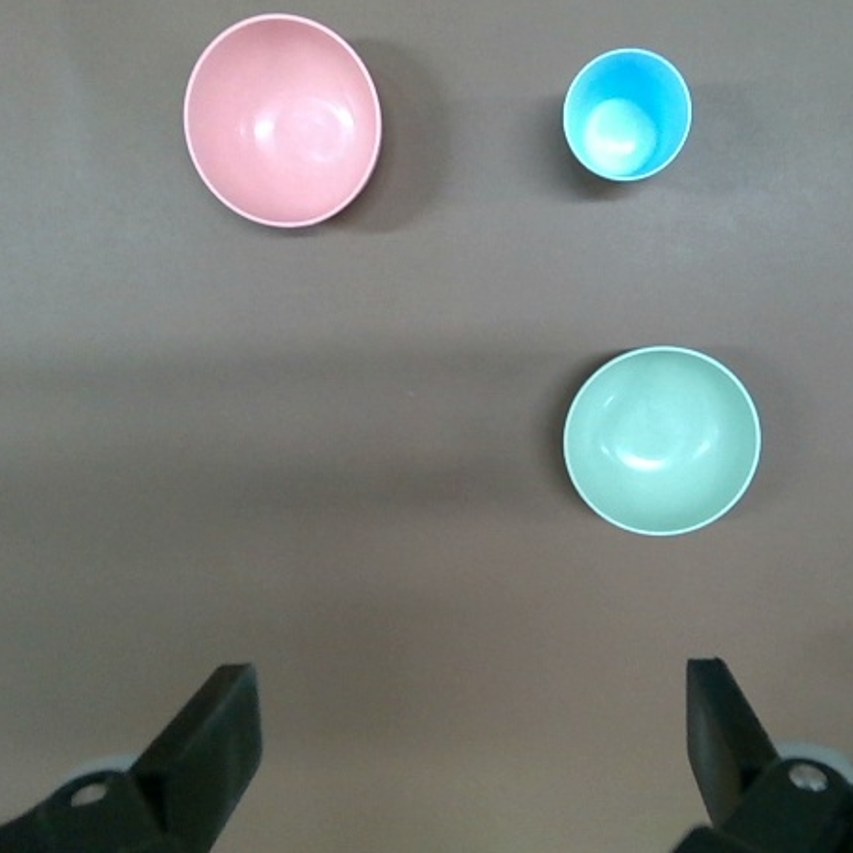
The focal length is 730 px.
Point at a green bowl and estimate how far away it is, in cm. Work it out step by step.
Position in the image: (662, 429)
Edges: (564, 440), (759, 440)
Apparent size = 759 - 564 = 195 px
Actual size ≈ 13.7 cm
Depth = focal length · actual size / apparent size = 730 · 13.7 / 195 = 51.3 cm
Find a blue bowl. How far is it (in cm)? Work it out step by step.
Position in the image: (628, 109)
Edges: (627, 49), (627, 179)
Apparent size = 179 - 49 = 130 px
Actual size ≈ 8.9 cm
Depth = focal length · actual size / apparent size = 730 · 8.9 / 130 = 50.0 cm
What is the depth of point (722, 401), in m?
0.53
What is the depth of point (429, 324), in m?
0.55
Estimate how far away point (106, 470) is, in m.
0.59
